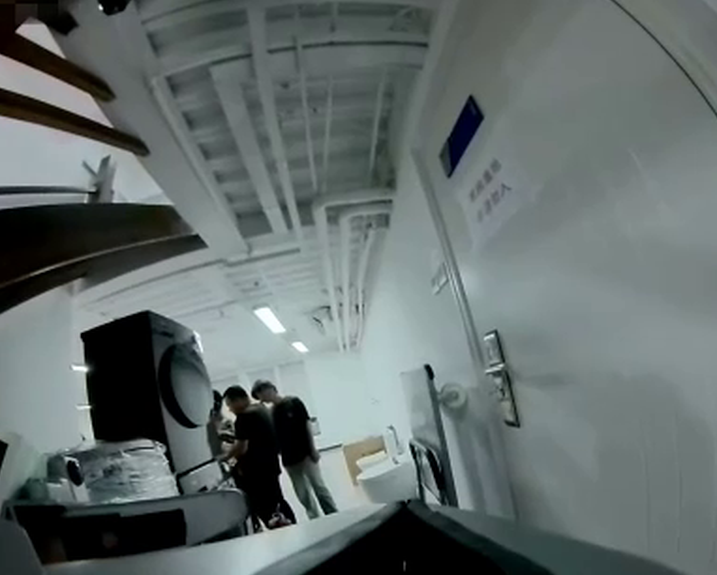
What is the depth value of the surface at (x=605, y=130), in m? Around 0.393m.
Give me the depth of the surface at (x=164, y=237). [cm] Close to 148.3cm.
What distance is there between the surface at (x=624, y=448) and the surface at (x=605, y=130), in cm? About 62.7cm, straight-line.
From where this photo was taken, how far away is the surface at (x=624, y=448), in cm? Looks like 35.5cm.
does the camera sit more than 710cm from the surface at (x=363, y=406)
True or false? False.
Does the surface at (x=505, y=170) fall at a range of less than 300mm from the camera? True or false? False.
